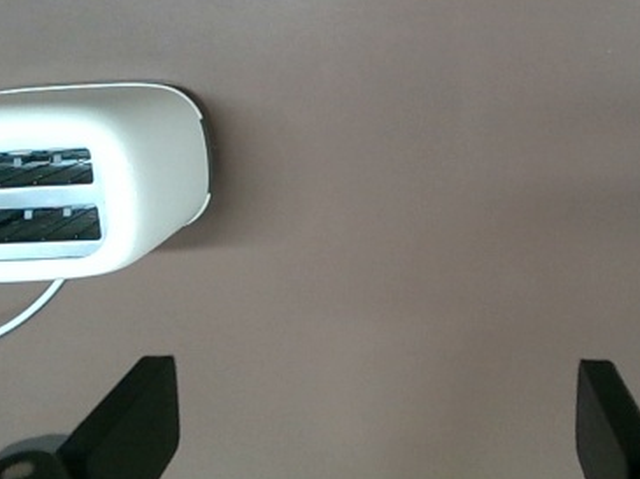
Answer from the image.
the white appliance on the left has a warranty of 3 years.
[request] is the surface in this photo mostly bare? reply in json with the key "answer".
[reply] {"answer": "yes"}
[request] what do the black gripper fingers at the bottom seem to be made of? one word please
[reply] plastic
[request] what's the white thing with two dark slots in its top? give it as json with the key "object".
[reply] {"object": "toaster"}
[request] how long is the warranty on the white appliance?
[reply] its warranty is 3 years.
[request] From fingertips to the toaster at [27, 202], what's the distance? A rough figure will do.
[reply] About 45cm from the toaster at [27, 202].
